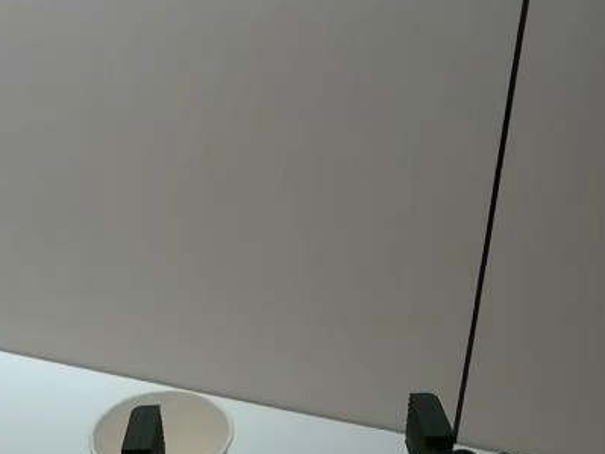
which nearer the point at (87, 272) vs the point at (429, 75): The point at (429, 75)
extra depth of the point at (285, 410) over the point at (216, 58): 9.2 cm
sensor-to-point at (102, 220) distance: 55.8 cm
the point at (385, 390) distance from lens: 54.3 cm
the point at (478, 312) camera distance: 50.3 cm
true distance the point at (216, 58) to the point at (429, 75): 16.9 cm
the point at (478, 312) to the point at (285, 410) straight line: 20.8 cm
